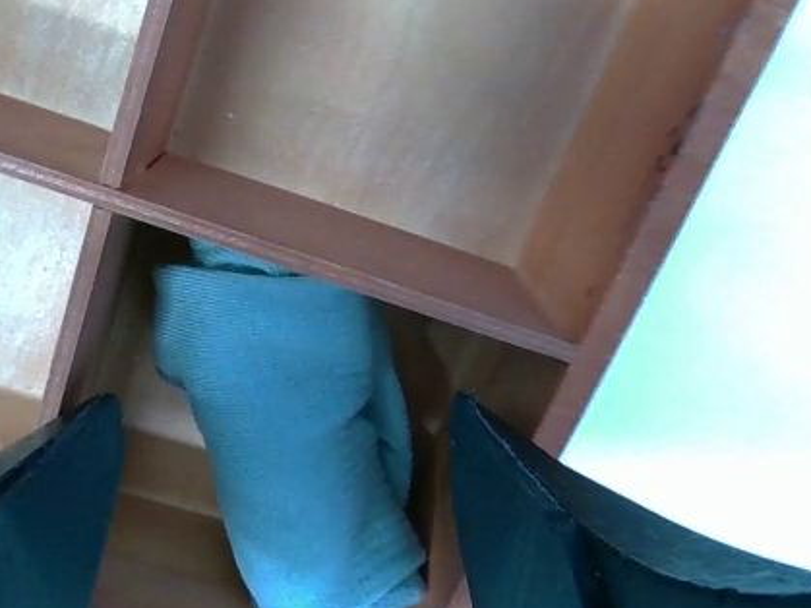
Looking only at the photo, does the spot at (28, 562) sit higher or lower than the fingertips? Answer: lower
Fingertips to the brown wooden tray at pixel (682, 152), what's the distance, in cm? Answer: 8.4 centimetres
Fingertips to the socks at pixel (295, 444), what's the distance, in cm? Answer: 0.7 centimetres
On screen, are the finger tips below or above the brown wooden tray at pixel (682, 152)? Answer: below
